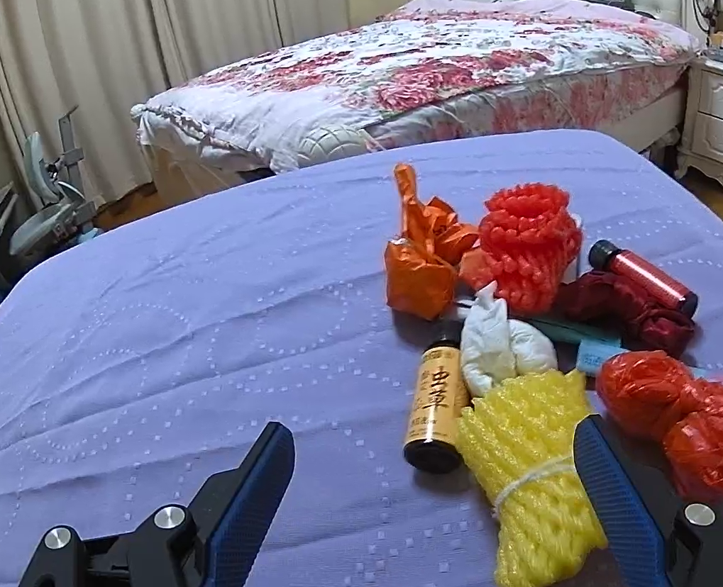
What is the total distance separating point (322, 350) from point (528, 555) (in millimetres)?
154

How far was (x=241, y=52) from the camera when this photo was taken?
2482mm

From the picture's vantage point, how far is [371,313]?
247 mm

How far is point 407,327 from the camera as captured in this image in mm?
232

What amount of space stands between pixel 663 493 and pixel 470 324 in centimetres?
11.4

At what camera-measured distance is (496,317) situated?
0.17 m

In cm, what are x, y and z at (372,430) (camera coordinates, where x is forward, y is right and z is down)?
(18.6, 0.4, 6.0)

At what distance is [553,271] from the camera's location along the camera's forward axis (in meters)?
0.18

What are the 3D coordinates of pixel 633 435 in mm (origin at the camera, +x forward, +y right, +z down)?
(143, 108, 57)

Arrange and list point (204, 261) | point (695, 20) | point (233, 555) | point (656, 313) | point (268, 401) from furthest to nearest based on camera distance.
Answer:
point (695, 20), point (204, 261), point (268, 401), point (656, 313), point (233, 555)

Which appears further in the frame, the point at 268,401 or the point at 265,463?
the point at 268,401

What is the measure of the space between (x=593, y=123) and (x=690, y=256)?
2.889 ft

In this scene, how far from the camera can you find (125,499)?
0.18 metres

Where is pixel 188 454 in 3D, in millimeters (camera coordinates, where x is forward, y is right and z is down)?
(194, -89, 77)

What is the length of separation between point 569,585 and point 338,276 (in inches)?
8.58

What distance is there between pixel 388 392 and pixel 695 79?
5.963ft

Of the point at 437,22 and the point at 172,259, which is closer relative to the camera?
the point at 172,259

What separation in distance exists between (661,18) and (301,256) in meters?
2.14

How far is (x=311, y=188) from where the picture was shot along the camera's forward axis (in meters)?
0.40

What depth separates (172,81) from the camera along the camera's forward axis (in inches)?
89.72

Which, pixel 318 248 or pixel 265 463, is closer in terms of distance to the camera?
pixel 265 463

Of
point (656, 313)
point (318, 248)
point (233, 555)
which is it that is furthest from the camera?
point (318, 248)

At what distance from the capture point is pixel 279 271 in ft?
0.99
